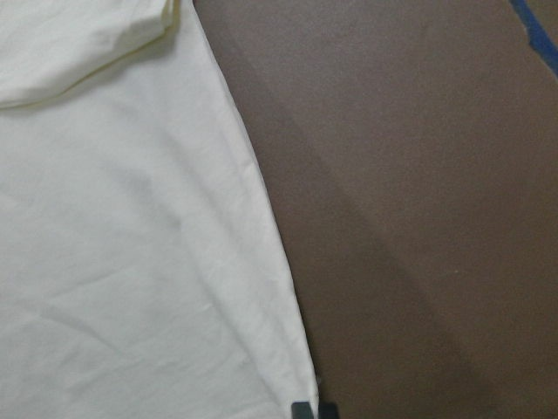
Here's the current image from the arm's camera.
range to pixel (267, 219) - 199 mm
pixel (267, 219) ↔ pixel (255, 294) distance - 37 mm
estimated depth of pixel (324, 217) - 202 mm
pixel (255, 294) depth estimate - 193 mm
